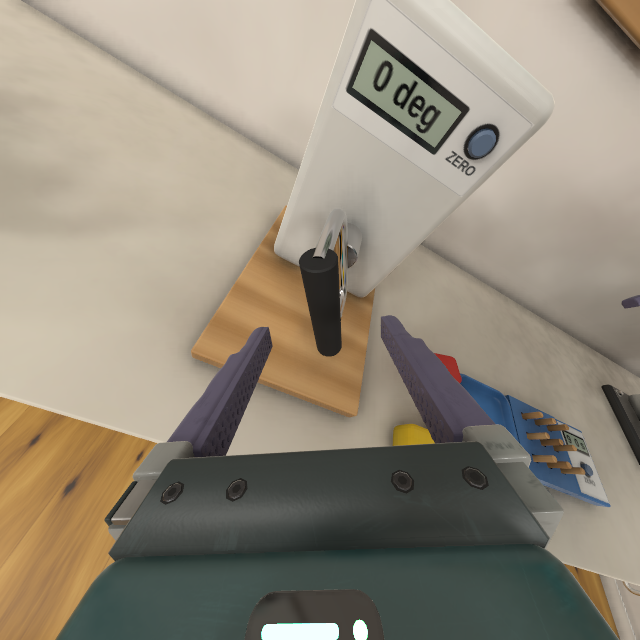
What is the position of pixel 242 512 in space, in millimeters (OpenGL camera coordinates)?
(-16, -40, -47)

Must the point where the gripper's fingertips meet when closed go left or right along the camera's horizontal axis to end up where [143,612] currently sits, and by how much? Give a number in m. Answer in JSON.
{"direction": "left", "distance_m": 0.031}

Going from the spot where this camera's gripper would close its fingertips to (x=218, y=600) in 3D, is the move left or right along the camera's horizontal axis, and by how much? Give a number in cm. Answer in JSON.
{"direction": "left", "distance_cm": 2.0}

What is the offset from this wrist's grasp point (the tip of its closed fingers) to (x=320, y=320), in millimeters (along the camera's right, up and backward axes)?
(-3, 8, -26)

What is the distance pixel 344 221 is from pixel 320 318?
0.093 metres

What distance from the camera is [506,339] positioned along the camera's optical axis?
0.531 metres

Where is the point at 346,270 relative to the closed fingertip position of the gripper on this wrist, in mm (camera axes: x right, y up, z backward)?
(27, 66, -94)

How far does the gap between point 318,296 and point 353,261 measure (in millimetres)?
103

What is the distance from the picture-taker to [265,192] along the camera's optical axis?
1.391 ft

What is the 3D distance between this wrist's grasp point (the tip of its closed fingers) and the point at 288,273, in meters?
0.185

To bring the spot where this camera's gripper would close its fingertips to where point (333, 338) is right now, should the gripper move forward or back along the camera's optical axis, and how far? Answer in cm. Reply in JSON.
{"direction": "forward", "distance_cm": 5.1}

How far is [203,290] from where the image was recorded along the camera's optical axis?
286 mm

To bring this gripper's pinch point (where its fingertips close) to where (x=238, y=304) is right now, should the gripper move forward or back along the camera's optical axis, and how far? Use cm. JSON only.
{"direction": "forward", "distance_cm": 10.7}

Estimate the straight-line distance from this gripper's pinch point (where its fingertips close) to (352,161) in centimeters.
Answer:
16.5

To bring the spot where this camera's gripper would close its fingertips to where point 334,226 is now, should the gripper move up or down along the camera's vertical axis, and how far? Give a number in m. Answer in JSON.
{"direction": "up", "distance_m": 0.083}

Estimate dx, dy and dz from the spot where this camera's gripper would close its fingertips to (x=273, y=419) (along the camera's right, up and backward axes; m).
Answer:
(-0.055, -0.101, -0.082)

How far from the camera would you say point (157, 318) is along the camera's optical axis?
9.84 inches

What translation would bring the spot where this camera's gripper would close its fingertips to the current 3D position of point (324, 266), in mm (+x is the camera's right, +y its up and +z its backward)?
(-1, 45, 15)

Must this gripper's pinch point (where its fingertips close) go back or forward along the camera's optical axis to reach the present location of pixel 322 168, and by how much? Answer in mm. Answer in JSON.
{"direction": "forward", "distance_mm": 55}

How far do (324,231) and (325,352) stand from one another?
120 mm
